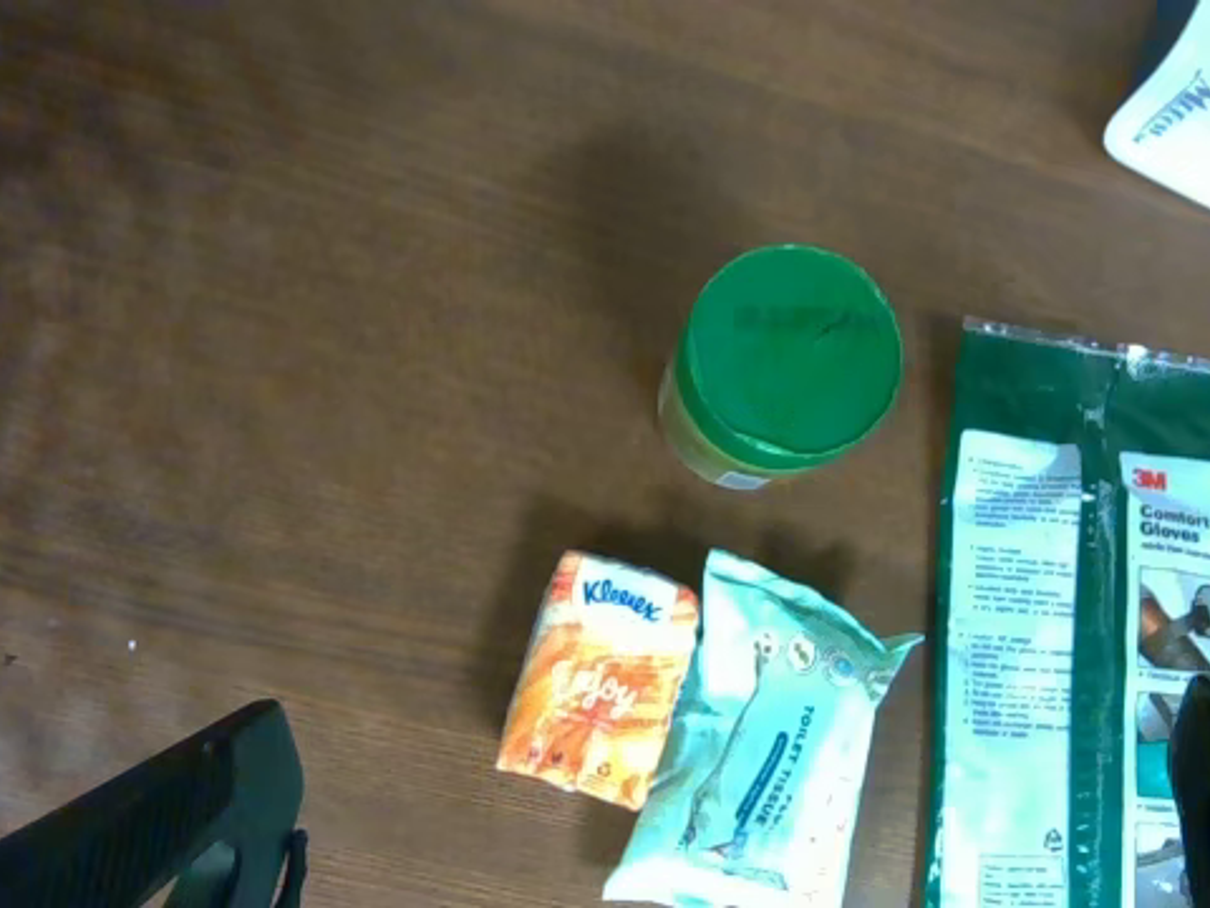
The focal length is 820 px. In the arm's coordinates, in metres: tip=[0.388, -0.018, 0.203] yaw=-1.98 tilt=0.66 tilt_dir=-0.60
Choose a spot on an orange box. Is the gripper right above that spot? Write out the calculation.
Orange box: at (616, 629)
Spot straight below the gripper: (626, 659)
Offset right in the image ≈ -0.004 m
Offset up in the image ≈ 0.009 m
Image right, in the arm's axes = (cos(yaw), sin(yaw)) = (cos(-1.98), sin(-1.98)) = (-0.398, -0.917)
Image up, in the arm's axes = (-sin(yaw), cos(yaw)) = (0.917, -0.398)
Move = offset right × image right + offset up × image up = -0.004 × (-0.398, -0.917) + 0.009 × (0.917, -0.398) = (0.010, 0.000) m
Goal = tip + move = (0.388, -0.018) + (0.010, 0.000) = (0.398, -0.018) m
Length of the move = √(0.010² + 0.000²) = 0.010 m
Lined up (within 0.02 m)? 0.010 < 0.02, so yes
